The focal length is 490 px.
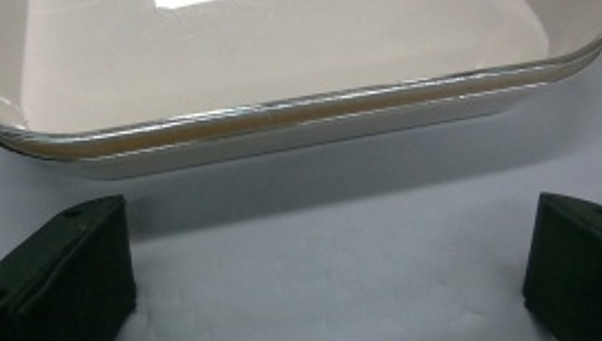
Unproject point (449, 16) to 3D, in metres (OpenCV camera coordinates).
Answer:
(0.043, -0.045, 0.144)

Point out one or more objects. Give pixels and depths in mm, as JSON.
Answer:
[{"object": "tray", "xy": [266, 130], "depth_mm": 94}]

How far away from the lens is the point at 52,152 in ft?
0.283

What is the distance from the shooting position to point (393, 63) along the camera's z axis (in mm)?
133

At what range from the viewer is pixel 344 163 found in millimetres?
118

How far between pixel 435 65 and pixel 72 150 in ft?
0.309

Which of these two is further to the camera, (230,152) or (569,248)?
(230,152)

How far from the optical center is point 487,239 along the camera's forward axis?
10.9cm

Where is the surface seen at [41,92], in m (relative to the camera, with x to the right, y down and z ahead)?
(-0.066, -0.020, 0.122)

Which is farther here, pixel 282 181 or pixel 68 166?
pixel 282 181

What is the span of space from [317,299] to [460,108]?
54mm

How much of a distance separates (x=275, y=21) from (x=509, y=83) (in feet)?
0.222

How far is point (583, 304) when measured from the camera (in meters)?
0.075

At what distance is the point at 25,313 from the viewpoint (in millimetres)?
56

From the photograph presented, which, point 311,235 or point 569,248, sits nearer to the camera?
point 569,248

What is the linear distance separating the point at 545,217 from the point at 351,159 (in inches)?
1.88

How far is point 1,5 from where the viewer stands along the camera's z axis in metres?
0.122

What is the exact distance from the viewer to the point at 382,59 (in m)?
0.134
